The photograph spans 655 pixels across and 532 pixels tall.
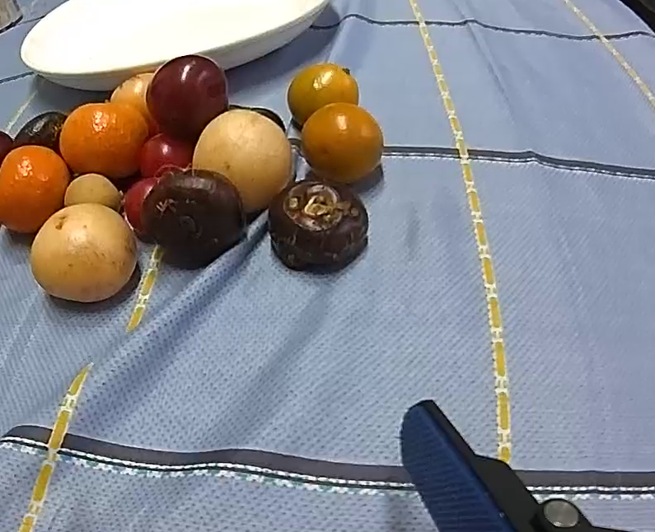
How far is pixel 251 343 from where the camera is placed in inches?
7.47

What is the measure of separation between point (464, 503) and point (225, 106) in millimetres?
207

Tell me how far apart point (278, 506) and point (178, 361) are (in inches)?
2.73

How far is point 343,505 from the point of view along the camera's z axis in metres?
0.148

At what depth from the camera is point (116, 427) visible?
0.164m

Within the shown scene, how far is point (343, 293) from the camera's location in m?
0.204

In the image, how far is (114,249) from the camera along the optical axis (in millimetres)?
192

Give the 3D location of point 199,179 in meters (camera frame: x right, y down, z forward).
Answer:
(-0.049, -0.034, 0.192)

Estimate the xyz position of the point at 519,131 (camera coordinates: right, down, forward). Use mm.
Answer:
(113, -74, 269)

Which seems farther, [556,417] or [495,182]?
[495,182]

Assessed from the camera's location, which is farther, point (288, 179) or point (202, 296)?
point (288, 179)

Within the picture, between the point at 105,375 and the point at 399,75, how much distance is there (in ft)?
0.830

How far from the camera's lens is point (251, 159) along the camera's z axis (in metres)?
0.212

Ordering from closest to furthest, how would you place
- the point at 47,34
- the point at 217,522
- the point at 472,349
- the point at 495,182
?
the point at 217,522, the point at 472,349, the point at 495,182, the point at 47,34

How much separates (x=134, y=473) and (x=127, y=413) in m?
0.024

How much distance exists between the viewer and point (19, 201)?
0.210m

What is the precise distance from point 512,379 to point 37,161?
0.768ft

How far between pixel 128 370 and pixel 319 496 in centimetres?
8.3

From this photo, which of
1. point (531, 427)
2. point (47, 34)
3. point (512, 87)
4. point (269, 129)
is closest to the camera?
point (531, 427)

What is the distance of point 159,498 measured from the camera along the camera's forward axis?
14.8 cm

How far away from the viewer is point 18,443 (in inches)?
5.78

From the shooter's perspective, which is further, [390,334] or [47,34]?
[47,34]

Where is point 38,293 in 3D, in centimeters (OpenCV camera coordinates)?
(-13.4, 1.3, 21.0)
